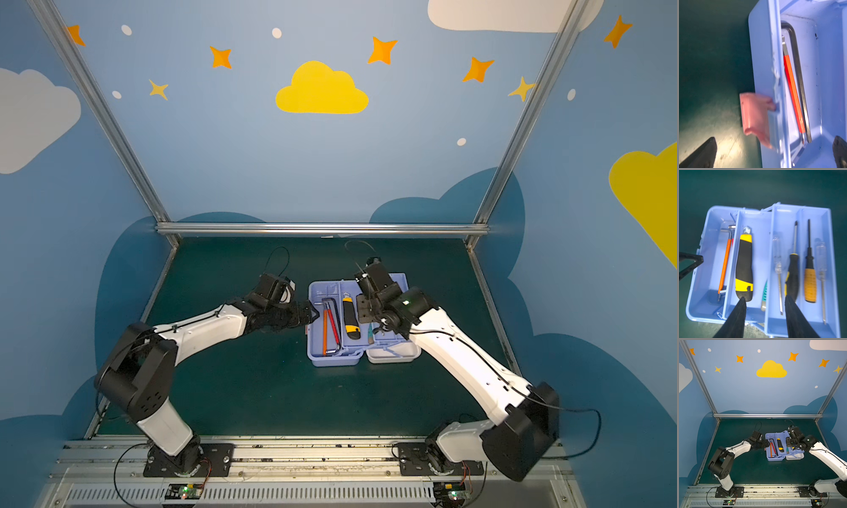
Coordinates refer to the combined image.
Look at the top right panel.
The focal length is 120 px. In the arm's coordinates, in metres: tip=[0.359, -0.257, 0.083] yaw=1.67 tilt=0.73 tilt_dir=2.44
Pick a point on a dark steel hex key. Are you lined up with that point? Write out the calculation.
Dark steel hex key: pixel (799, 77)
Where the gripper would land if it went straight down: (766, 133)
Error right in the image ≈ 0.089 m
Error up in the image ≈ 0.045 m
Image right, in the arm's axes = (cos(yaw), sin(yaw)) = (cos(1.67), sin(1.67)) = (-0.099, 0.995)
Image up, in the arm's axes = (-sin(yaw), cos(yaw)) = (-0.995, -0.099)
Move = error right × image right + error up × image up = 0.089 × (-0.099, 0.995) + 0.045 × (-0.995, -0.099) = (-0.054, 0.084) m
Goal = tip + move = (0.359, -0.257) + (-0.054, 0.084) = (0.305, -0.173) m
Length of the move = √((-0.054)² + 0.084²) = 0.100 m
Lined up (within 0.02 m)? 0.100 ≥ 0.02, so no
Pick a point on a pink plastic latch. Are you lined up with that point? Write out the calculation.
Pink plastic latch: pixel (754, 114)
Where the gripper would land if it went straight down: (766, 133)
Error right in the image ≈ 0.004 m
Error up in the image ≈ 0.007 m
Image right, in the arm's axes = (cos(yaw), sin(yaw)) = (cos(1.67), sin(1.67)) = (-0.099, 0.995)
Image up, in the arm's axes = (-sin(yaw), cos(yaw)) = (-0.995, -0.099)
Move = error right × image right + error up × image up = 0.004 × (-0.099, 0.995) + 0.007 × (-0.995, -0.099) = (-0.007, 0.003) m
Goal = tip + move = (0.359, -0.257) + (-0.007, 0.003) = (0.352, -0.254) m
Length of the move = √((-0.007)² + 0.003²) = 0.008 m
Lined up (within 0.02 m)? 0.008 < 0.02, so yes
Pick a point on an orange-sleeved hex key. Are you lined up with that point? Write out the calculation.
Orange-sleeved hex key: pixel (794, 94)
Where the gripper would land if it went straight down: (766, 133)
Error right in the image ≈ 0.076 m
Error up in the image ≈ 0.020 m
Image right, in the arm's axes = (cos(yaw), sin(yaw)) = (cos(1.67), sin(1.67)) = (-0.099, 0.995)
Image up, in the arm's axes = (-sin(yaw), cos(yaw)) = (-0.995, -0.099)
Move = error right × image right + error up × image up = 0.076 × (-0.099, 0.995) + 0.020 × (-0.995, -0.099) = (-0.027, 0.074) m
Goal = tip + move = (0.359, -0.257) + (-0.027, 0.074) = (0.332, -0.183) m
Length of the move = √((-0.027)² + 0.074²) = 0.079 m
Lined up (within 0.02 m)? 0.079 ≥ 0.02, so no
